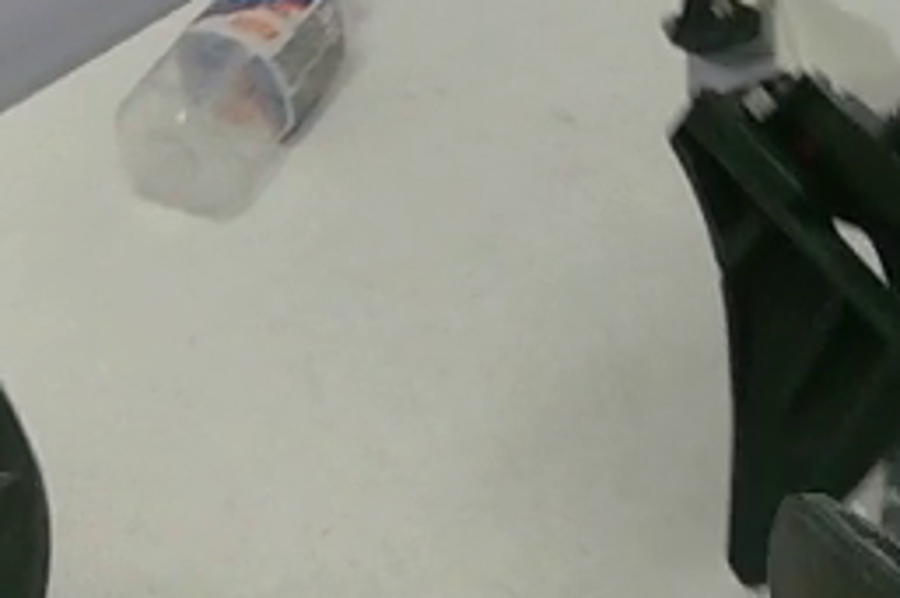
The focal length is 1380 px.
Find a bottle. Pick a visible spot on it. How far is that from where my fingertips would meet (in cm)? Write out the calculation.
Where the fingertips would meet: pixel (394, 520), depth ≈ 14.9 cm
Bottle: pixel (250, 75), depth ≈ 71.7 cm
Ahead = object depth − fingertip depth = 71.7 − 14.9 = 56.8 cm
Right of the fingertips ≈ -9.4 cm
Down from the fingertips ≈ -16.6 cm
Total distance = √(ahead² + right² + down²) = √(56.8² + (-9.4)² + (-16.6)²) = 59.9 cm
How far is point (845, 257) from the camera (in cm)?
32.0
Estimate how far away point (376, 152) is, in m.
0.748
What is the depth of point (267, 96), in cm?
72.6
